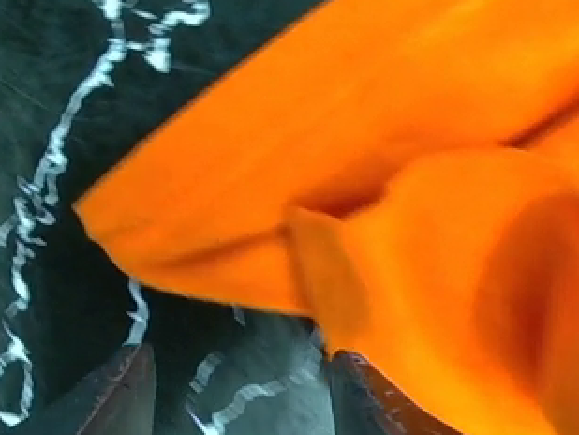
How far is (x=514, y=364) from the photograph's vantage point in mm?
159

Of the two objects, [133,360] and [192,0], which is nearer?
[133,360]

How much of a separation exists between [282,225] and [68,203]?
0.046 m

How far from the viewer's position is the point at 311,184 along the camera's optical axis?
0.160 meters

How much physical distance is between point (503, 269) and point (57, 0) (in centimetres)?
10.7

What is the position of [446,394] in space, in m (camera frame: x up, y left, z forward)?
(-0.039, -0.034, 0.159)

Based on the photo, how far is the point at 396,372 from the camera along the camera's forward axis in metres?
0.155

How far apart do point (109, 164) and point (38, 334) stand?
0.129ft

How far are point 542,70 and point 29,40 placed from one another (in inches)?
4.25

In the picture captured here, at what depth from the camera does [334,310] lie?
157mm

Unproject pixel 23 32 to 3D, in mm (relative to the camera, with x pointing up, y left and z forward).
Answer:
(37, 54, 147)

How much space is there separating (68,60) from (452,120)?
0.082 meters

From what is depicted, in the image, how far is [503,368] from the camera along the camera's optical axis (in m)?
0.159

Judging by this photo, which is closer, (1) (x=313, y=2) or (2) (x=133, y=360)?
(2) (x=133, y=360)

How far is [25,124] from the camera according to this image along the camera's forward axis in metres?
0.148

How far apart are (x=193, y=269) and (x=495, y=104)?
0.244 ft

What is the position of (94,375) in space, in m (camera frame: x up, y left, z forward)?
(-0.028, 0.034, 0.124)

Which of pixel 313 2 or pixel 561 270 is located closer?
pixel 561 270

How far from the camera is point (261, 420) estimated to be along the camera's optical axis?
0.557 feet

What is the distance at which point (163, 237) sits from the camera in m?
0.155

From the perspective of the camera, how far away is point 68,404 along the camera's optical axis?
10.7 cm
